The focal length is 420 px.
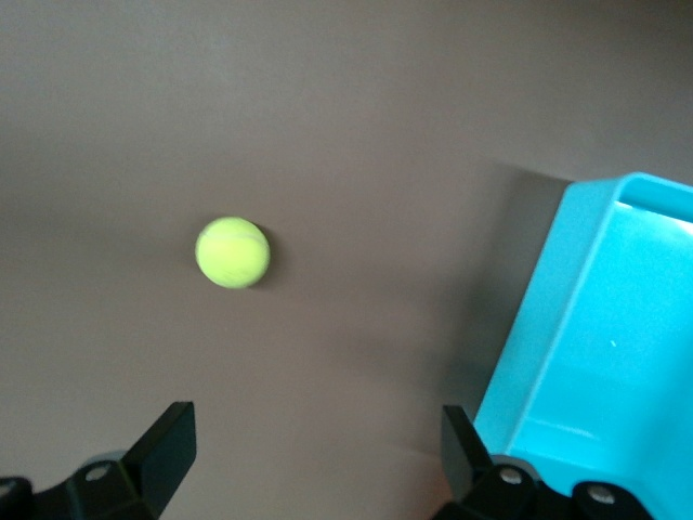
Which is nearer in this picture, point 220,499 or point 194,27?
point 194,27

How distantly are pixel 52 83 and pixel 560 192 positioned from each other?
52.8 cm

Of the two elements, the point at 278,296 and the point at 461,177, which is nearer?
the point at 461,177

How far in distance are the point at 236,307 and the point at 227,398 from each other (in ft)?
0.371

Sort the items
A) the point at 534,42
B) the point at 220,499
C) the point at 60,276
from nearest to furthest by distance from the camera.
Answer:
the point at 534,42 < the point at 60,276 < the point at 220,499

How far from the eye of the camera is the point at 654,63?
0.401 meters

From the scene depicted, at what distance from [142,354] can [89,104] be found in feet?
0.901

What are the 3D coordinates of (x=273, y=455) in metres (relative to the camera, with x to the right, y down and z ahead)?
(-0.092, 0.234, 0.503)

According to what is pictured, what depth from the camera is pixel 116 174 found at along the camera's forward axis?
1.433 feet

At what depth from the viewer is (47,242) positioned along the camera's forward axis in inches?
17.86

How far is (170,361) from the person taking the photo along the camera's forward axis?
1.576 ft

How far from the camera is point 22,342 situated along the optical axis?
0.480 m

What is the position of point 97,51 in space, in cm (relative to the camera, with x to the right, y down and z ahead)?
(-24.9, -20.9, 41.2)

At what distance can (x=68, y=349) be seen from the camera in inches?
18.91

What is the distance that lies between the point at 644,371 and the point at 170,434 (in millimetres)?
523

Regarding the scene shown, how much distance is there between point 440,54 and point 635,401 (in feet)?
1.447

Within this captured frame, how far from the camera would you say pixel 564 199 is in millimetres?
412

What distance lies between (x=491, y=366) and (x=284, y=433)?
0.834ft

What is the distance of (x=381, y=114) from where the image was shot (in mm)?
418

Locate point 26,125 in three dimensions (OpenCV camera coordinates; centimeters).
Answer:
(-33.2, -14.1, 42.7)

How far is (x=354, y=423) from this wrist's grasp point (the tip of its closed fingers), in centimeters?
35.3

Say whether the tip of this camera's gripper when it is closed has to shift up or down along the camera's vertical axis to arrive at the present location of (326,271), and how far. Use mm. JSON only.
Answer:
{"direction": "up", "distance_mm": 49}

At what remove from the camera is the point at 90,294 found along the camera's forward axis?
1.527 ft

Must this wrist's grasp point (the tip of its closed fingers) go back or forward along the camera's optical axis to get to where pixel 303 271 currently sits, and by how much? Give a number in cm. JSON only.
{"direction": "forward", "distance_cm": 29.0}

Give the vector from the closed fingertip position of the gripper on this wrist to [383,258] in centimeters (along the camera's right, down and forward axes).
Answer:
(4.8, -6.3, 28.5)

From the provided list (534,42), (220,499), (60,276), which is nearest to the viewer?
(534,42)

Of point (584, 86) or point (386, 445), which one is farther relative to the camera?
point (386, 445)
